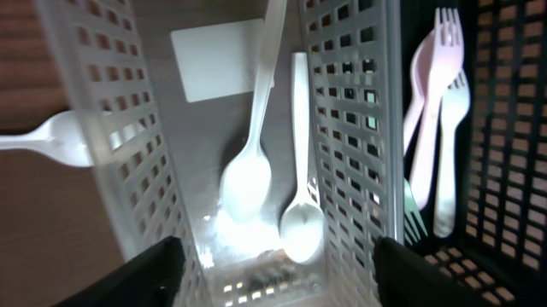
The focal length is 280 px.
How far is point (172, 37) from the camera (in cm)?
17.4
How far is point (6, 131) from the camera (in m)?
0.17
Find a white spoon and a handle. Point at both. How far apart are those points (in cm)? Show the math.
White spoon: at (301, 225), depth: about 22.4 cm
Handle: at (445, 199), depth: about 23.9 cm
Gap in the image plane: about 12.8 cm
Depth gap = 23.9 - 22.4 = 1.5 cm
Total distance = sqrt(gap in the image plane^2 + depth gap^2) = sqrt(12.8^2 + 1.5^2) = 12.9 cm
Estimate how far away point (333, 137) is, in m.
0.18
